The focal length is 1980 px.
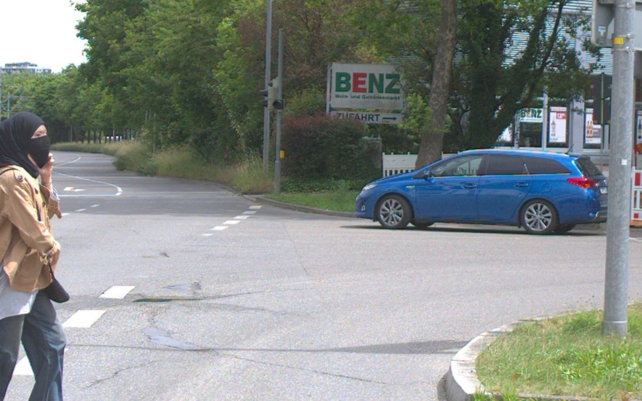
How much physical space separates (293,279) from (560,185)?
12.8m

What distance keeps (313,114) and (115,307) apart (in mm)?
37734

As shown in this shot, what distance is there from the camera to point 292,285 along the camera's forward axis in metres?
20.9

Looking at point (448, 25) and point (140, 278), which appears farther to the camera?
point (448, 25)

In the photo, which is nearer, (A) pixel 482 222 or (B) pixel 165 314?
(B) pixel 165 314

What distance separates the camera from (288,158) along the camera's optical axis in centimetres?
5541

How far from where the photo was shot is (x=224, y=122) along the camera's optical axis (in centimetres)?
7503

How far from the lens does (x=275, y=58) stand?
58.9 metres

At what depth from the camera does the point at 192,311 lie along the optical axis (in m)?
17.3

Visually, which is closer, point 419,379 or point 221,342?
point 419,379

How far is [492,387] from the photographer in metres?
11.4

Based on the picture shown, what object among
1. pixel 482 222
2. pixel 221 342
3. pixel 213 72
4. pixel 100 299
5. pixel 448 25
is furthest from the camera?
pixel 213 72

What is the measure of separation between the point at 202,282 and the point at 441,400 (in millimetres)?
9294

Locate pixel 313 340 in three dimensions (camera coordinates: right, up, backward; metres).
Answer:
(-0.06, -1.07, -15.15)

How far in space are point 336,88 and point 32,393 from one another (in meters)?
49.9

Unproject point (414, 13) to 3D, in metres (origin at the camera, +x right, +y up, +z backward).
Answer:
(2.31, 4.61, -49.14)

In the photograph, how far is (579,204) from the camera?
1328 inches

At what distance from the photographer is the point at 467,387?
11.7 metres

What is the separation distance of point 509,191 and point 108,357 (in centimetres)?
2106

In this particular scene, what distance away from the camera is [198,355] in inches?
556

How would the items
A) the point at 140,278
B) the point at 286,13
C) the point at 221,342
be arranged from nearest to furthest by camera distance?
1. the point at 221,342
2. the point at 140,278
3. the point at 286,13

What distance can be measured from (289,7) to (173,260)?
33364 millimetres

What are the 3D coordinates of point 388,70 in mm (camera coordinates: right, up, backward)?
(1885, 3595, -55236)
